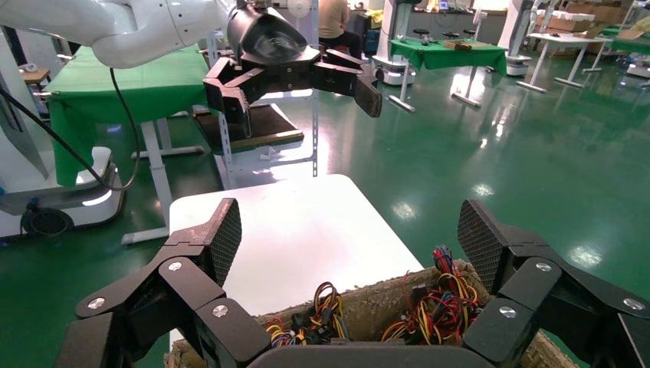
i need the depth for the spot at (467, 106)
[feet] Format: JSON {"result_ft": 11.8}
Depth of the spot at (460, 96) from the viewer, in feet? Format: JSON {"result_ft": 12.5}
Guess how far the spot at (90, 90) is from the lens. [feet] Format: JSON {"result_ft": 3.8}
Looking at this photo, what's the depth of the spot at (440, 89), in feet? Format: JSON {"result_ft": 13.5}
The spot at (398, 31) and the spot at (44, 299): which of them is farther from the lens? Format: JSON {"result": "spot at (398, 31)"}
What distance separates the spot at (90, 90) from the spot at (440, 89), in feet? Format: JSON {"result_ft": 12.4}
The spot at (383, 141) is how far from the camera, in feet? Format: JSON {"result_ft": 9.3}
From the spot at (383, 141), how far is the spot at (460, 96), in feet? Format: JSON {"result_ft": 5.1}
